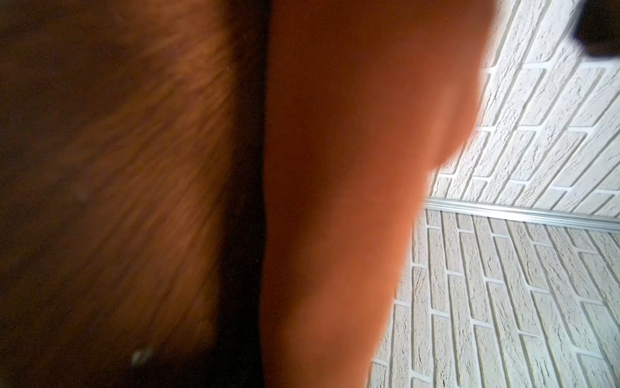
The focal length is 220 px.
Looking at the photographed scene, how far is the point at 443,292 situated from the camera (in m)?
0.57

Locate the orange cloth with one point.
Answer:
(335, 201)

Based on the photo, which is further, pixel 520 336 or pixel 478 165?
pixel 478 165

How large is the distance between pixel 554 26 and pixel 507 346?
24.39 inches

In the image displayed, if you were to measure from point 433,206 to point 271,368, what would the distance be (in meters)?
0.82

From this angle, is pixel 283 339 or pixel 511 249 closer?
pixel 283 339

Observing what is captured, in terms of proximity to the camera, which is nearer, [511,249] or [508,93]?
[508,93]

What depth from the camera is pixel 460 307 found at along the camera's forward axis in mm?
541

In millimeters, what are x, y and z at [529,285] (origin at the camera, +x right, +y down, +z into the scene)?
(577, 221, 551)

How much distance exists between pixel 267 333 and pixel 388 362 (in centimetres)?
56.0

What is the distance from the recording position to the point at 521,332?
49.3 centimetres

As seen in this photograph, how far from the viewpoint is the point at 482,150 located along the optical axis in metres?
0.60

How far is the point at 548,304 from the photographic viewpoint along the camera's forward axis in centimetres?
52.0

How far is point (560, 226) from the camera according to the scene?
0.65 metres

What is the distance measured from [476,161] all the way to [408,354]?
52.2 cm

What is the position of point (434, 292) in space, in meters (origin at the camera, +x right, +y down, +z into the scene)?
(0.345, 0.245, 0.569)

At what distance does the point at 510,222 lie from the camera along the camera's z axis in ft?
2.20

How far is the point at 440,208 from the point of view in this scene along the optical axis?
0.73 meters
